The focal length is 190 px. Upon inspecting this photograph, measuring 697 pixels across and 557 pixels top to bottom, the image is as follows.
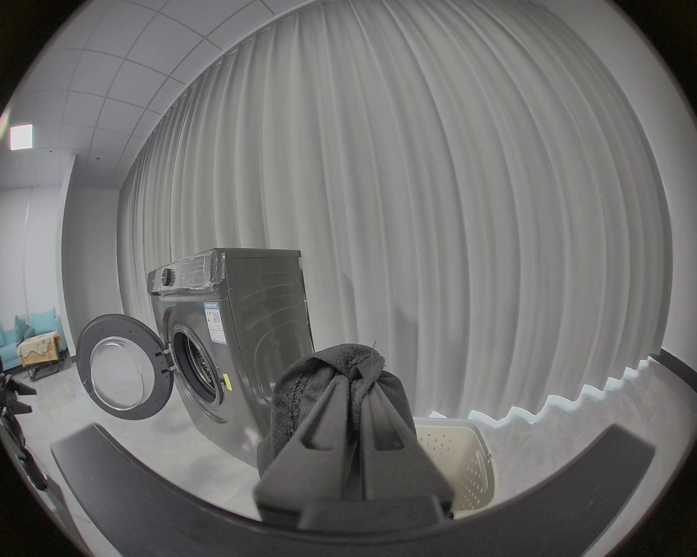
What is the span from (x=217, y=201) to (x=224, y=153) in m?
0.328

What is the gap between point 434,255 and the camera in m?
0.629

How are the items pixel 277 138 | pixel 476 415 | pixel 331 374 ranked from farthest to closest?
pixel 277 138
pixel 476 415
pixel 331 374

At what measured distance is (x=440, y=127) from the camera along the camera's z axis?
1.762 feet

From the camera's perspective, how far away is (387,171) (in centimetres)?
65.0

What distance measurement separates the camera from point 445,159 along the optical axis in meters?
0.556

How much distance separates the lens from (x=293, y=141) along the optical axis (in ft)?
2.358

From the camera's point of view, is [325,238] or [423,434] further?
[325,238]

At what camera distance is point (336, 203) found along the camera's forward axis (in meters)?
0.743

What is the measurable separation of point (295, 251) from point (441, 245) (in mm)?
557

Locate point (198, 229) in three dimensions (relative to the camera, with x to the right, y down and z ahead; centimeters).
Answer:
(-97.0, -31.5, 99.2)

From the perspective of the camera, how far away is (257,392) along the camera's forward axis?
45.9 cm

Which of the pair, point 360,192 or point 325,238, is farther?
point 325,238

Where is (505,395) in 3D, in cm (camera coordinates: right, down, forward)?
(63.6, 47.9, 54.7)

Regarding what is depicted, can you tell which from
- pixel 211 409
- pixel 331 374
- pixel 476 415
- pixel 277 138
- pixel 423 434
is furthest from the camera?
pixel 277 138

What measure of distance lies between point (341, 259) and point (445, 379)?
25.53 inches

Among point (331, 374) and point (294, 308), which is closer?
point (331, 374)

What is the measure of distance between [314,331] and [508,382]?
841 mm

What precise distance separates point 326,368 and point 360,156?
2.650 ft

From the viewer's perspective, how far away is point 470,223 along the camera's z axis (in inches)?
21.82

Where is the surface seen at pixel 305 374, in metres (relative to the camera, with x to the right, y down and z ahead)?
(-0.023, 0.051, 0.092)

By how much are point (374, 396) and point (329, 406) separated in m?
0.020

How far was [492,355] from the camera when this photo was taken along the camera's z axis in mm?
583
